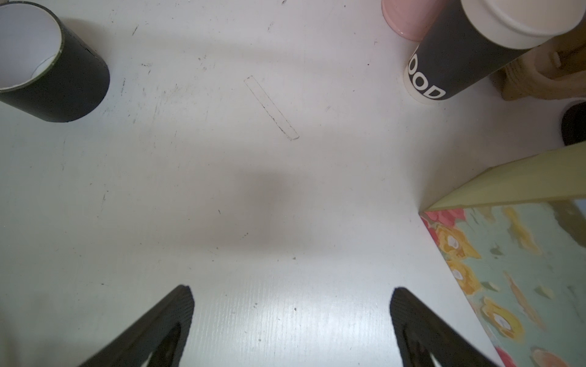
Input: From the wrist cam's point of view, where is the black paper cup seen at (53, 73) relative to the gripper's aim, horizontally and vertically? Reply in plain English.
Output: I'd say 20.5 centimeters to the left and 8.8 centimeters up.
Input: What is the depth value of the black paper cup seen at (53, 73)? Reply in plain English.
Output: I'd say 17.8 centimeters.
